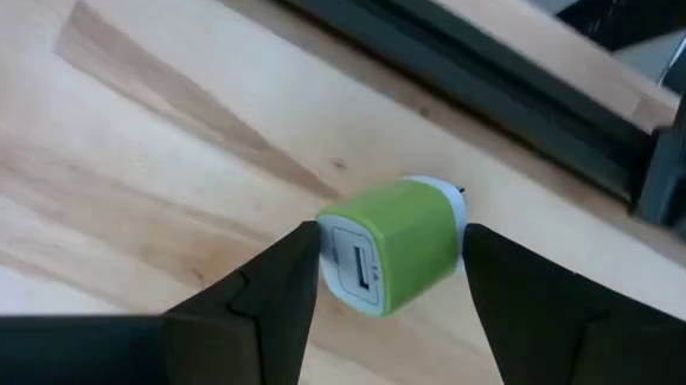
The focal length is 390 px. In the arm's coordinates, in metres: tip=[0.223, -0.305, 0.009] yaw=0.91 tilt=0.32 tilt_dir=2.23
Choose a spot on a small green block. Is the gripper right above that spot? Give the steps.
Small green block: pixel (392, 260)
Spot straight below the gripper: (395, 239)
Offset right in the image ≈ -0.003 m
Offset up in the image ≈ -0.002 m
Image right, in the arm's axes = (cos(yaw), sin(yaw)) = (cos(0.91), sin(0.91)) = (0.614, 0.790)
Image up, in the arm's axes = (-sin(yaw), cos(yaw)) = (-0.790, 0.614)
Move = offset right · image right + offset up · image up = -0.003 · (0.614, 0.790) + (-0.002) · (-0.790, 0.614) = (0.000, -0.004) m
Goal = tip + move = (0.223, -0.305) + (0.000, -0.004) = (0.223, -0.309) m
Distance to move = √(0.000² + (-0.004)²) = 0.004 m
Lined up (within 0.02 m)? 0.004 < 0.02, so yes
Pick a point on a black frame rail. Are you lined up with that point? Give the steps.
Black frame rail: pixel (475, 71)
Spot straight below the gripper: (395, 239)
Offset right in the image ≈ 0.025 m
Offset up in the image ≈ 0.049 m
Image right, in the arm's axes = (cos(yaw), sin(yaw)) = (cos(0.91), sin(0.91)) = (0.614, 0.790)
Image up, in the arm's axes = (-sin(yaw), cos(yaw)) = (-0.790, 0.614)
Move = offset right · image right + offset up · image up = 0.025 · (0.614, 0.790) + 0.049 · (-0.790, 0.614) = (-0.023, 0.050) m
Goal = tip + move = (0.223, -0.305) + (-0.023, 0.050) = (0.200, -0.255) m
Distance to move = √((-0.023)² + 0.050²) = 0.055 m
Lined up (within 0.02 m)? 0.055 ≥ 0.02, so no
